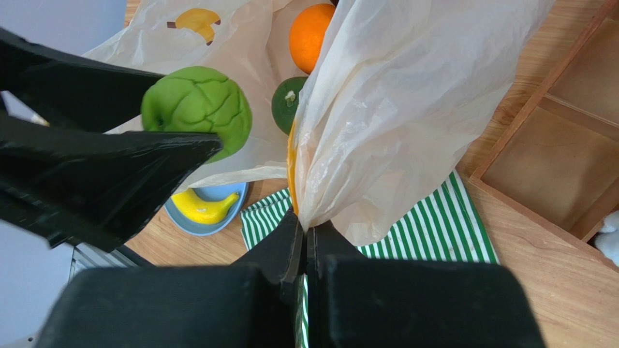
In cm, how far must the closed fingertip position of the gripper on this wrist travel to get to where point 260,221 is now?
29.1

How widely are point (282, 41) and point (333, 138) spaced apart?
1.164 feet

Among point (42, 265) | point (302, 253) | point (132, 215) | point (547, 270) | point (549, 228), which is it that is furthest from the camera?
point (42, 265)

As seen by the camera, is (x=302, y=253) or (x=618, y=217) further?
(x=618, y=217)

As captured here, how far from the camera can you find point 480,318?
0.099ft

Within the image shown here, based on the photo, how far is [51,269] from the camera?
2.289 ft

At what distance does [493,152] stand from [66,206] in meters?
0.295

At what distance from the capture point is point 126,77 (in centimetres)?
19.7

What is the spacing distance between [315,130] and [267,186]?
333mm

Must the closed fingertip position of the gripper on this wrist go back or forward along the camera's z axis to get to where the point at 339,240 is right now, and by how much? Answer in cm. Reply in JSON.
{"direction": "back", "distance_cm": 5.4}

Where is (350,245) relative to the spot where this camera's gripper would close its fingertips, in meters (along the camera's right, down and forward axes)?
(0.014, 0.004, -0.057)

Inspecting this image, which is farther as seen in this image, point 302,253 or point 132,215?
point 132,215

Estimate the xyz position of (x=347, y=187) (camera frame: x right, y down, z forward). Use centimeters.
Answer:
(1.5, 0.5, 11.2)

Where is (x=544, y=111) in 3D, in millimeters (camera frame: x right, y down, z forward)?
(216, -56, 279)

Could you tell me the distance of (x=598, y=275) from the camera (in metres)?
0.262

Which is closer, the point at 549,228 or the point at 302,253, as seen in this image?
the point at 302,253

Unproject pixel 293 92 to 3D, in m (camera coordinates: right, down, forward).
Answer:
(-0.013, -0.091, 0.350)

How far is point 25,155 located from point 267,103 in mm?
309

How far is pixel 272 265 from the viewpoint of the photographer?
0.077 metres

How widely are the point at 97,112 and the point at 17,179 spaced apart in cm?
9.7

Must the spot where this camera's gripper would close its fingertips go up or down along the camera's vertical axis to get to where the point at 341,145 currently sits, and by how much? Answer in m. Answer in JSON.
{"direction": "up", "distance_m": 0.027}

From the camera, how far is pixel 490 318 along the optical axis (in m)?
0.030

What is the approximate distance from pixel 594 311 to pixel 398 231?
172mm

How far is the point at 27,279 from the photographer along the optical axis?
66.5 centimetres

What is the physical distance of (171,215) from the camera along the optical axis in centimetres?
50.1

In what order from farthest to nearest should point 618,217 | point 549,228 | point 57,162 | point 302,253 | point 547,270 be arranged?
1. point 547,270
2. point 549,228
3. point 618,217
4. point 57,162
5. point 302,253

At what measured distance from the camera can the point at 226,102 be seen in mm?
196
